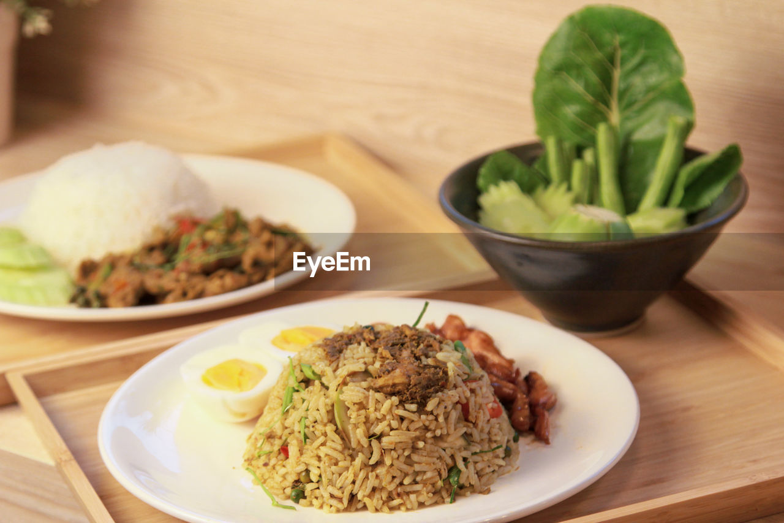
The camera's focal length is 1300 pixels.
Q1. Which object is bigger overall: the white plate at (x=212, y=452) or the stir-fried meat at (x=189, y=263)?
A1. The white plate, by longest dimension.

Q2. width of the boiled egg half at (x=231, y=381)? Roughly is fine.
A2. Probably around 5 cm.

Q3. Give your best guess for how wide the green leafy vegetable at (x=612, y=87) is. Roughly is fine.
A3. Around 9 cm across.

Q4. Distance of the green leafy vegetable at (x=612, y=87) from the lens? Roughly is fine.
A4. The camera is 76 cm from the green leafy vegetable at (x=612, y=87).

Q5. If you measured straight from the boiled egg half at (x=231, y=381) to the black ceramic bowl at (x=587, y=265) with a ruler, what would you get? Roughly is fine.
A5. I'd say 19 cm.

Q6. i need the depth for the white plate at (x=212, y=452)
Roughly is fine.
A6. Its depth is about 63 cm.

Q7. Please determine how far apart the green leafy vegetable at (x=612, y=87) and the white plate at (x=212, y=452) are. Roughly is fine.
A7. Around 32 cm, point to point.

